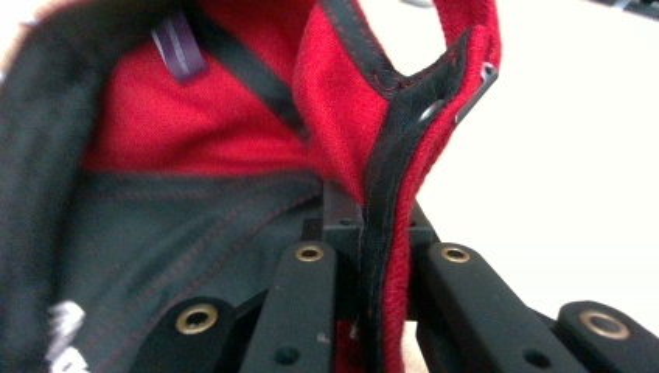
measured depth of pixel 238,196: 6.9 inches.
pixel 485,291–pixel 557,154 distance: 8.0 inches.
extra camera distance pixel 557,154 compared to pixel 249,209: 2.0 inches.
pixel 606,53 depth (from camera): 11.4 inches.
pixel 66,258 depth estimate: 6.3 inches.
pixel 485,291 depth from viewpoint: 2.4 inches.
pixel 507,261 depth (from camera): 6.9 inches.
